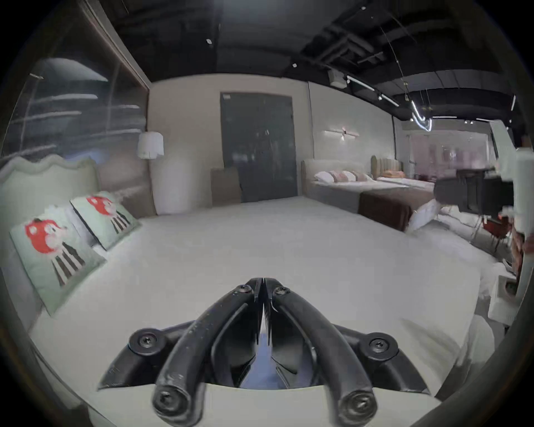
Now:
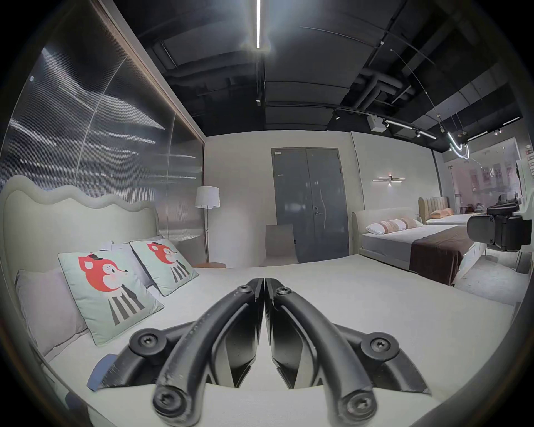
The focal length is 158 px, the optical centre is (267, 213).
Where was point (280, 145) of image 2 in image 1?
[230, 88]
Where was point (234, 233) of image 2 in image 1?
[179, 181]
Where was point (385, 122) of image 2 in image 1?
[346, 77]
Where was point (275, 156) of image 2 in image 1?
[223, 100]
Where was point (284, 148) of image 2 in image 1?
[234, 92]
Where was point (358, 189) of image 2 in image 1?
[308, 138]
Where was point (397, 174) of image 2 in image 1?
[351, 130]
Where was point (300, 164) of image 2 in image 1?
[250, 109]
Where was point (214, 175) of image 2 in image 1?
[159, 122]
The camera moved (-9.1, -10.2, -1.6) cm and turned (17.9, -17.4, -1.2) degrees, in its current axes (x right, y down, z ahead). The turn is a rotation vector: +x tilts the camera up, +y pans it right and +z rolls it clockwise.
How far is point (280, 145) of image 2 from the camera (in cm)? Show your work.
In image 1: (230, 88)
Lens distortion: too large to triangulate
Depth by eye ≈ 300.4 cm
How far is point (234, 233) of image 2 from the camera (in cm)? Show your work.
In image 1: (179, 181)
Lens distortion: too large to triangulate
Depth by eye ≈ 284.0 cm
